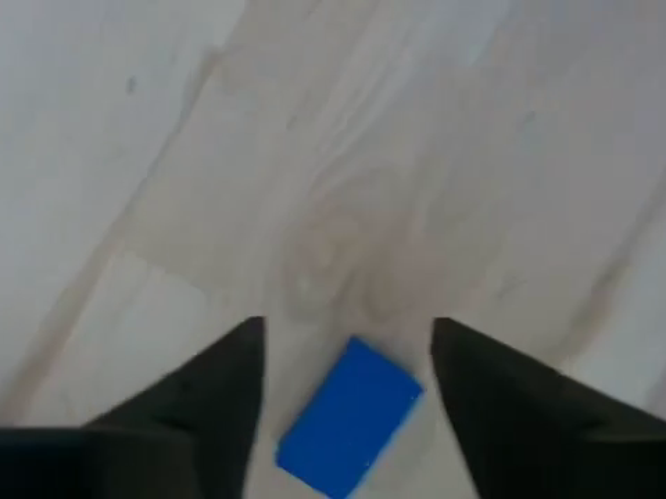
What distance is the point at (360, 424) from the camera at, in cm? 18.6 centimetres
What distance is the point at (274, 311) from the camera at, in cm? 19.5 centimetres
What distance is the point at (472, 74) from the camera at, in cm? 19.0 centimetres
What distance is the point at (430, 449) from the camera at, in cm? 20.4 centimetres
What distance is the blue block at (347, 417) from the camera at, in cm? 18.6 centimetres
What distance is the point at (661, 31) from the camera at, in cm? 19.2 centimetres
